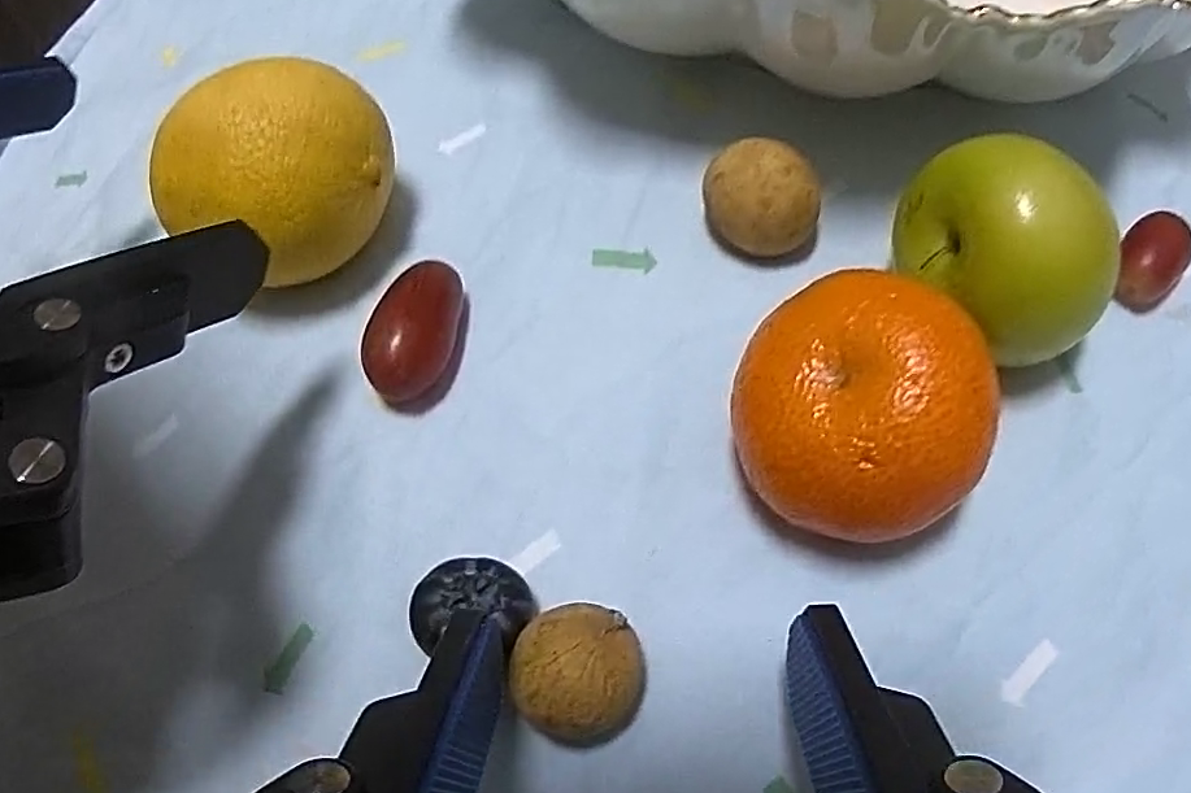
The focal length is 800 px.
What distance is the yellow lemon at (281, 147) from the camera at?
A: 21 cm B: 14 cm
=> B
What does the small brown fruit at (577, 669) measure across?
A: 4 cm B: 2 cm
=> B
